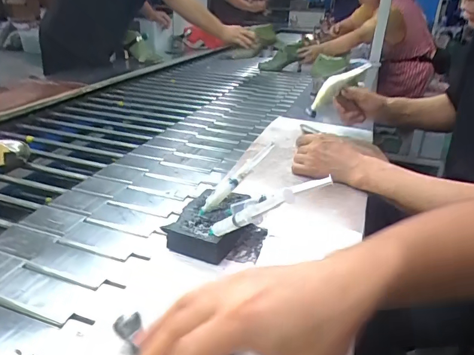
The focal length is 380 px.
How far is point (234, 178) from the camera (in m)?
0.539
